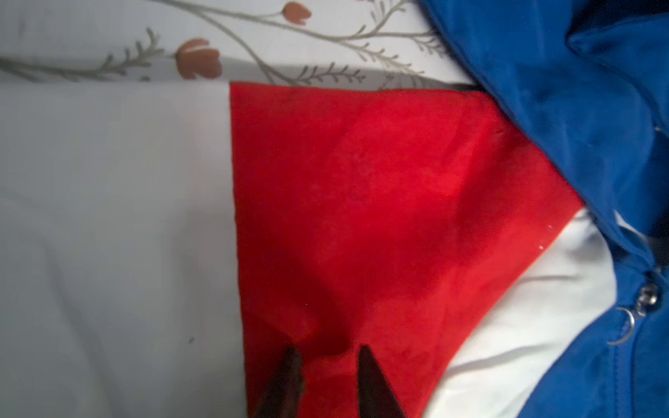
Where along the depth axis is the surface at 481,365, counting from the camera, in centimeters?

12 cm.

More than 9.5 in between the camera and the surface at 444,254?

No.

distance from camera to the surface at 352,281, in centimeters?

10 cm.

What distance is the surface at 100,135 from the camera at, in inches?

3 in.

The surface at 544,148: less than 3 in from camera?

No.

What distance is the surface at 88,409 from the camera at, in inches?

3 in.

